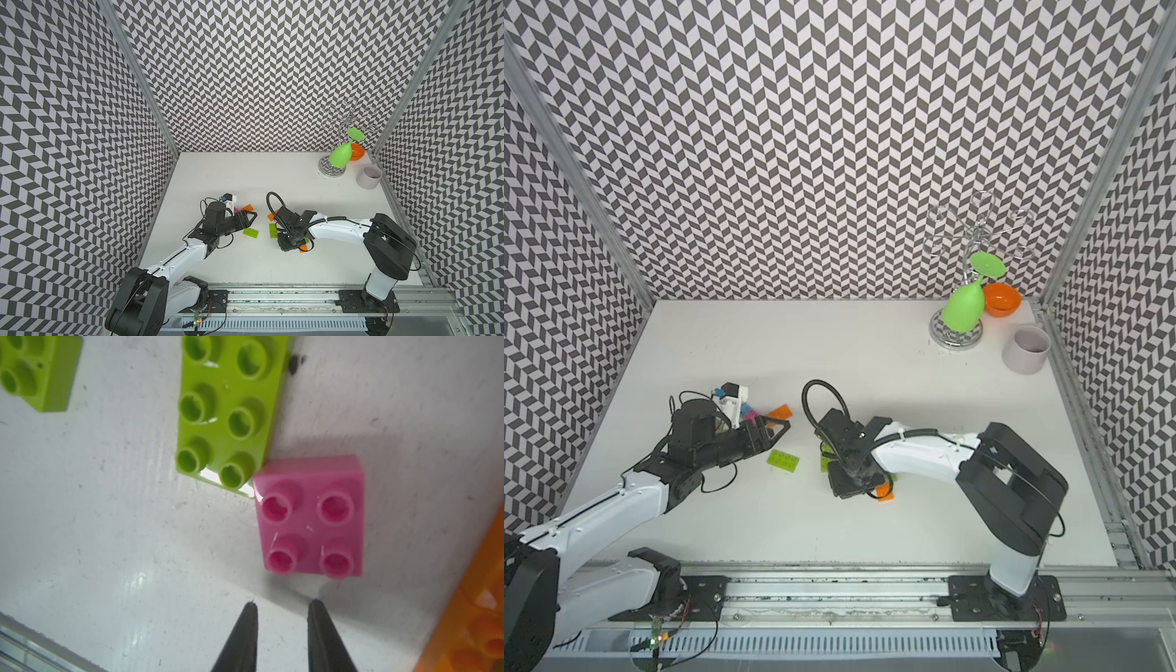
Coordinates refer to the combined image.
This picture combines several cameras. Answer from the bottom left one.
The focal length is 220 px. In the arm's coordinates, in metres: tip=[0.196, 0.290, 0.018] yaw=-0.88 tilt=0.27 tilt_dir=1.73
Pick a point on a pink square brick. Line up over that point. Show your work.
Pink square brick: pixel (310, 517)
Going straight down, the gripper lands at: (273, 597)
Offset right in the image: about 0.013 m
Offset up in the image: about 0.045 m
Image right, in the arm's axes = (cos(yaw), sin(yaw)) = (cos(-0.88), sin(-0.88)) = (0.637, -0.771)
Image up, in the arm's axes = (-sin(yaw), cos(yaw)) = (0.771, 0.637)
Move = offset right * image right + offset up * image up = 0.013 * (0.637, -0.771) + 0.045 * (0.771, 0.637) = (0.043, 0.019) m
New position = tip + move = (0.196, 0.290) + (0.043, 0.019) = (0.239, 0.309) m
Distance to move = sqrt(0.043^2 + 0.019^2) = 0.047 m
Lined up already (within 0.02 m)? 0.047 >= 0.02, so no
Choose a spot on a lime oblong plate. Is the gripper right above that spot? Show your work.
Lime oblong plate: pixel (232, 378)
Going straight down, the gripper lands at: (273, 597)
Offset right in the image: about -0.014 m
Offset up in the image: about 0.083 m
Image right, in the arm's axes = (cos(yaw), sin(yaw)) = (cos(-0.88), sin(-0.88)) = (0.637, -0.771)
Image up, in the arm's axes = (-sin(yaw), cos(yaw)) = (0.771, 0.637)
Move = offset right * image right + offset up * image up = -0.014 * (0.637, -0.771) + 0.083 * (0.771, 0.637) = (0.055, 0.064) m
New position = tip + move = (0.196, 0.290) + (0.055, 0.064) = (0.251, 0.354) m
Distance to move = sqrt(0.055^2 + 0.064^2) = 0.084 m
Lined up (within 0.02 m)? 0.084 >= 0.02, so no
